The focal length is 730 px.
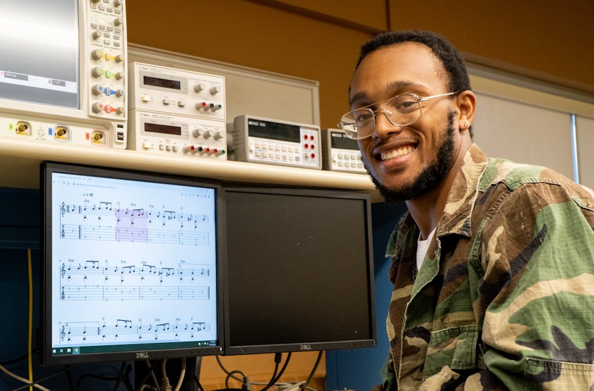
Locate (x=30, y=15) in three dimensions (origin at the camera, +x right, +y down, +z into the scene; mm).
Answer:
(-494, -334, 1353)

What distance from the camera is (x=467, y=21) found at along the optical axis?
3.68 m

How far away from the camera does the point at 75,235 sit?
1.31 m

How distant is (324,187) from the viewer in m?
1.71

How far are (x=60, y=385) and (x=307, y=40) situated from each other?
1979 millimetres

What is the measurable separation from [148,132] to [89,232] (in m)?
0.25

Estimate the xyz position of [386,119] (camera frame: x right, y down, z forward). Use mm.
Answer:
(160, -135, 1299)

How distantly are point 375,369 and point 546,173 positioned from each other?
3.03ft

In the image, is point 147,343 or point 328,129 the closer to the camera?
point 147,343

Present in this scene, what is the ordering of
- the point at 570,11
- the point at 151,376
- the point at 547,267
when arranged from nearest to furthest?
the point at 547,267 → the point at 151,376 → the point at 570,11

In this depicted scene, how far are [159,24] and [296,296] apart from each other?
1.40 meters

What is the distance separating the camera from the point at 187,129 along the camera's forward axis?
152cm

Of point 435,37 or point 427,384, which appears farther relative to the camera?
point 435,37

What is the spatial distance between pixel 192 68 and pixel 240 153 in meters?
1.13

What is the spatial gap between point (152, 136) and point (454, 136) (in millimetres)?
594

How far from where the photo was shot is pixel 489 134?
3828 mm

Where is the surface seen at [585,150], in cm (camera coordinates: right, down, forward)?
(171, -27, 433)

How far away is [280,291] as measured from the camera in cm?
161

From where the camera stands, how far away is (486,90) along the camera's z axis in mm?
3854

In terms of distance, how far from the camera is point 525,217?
0.98 m

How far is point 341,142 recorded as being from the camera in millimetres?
1754

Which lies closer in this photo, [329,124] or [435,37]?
[435,37]

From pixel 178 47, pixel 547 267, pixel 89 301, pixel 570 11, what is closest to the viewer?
pixel 547 267
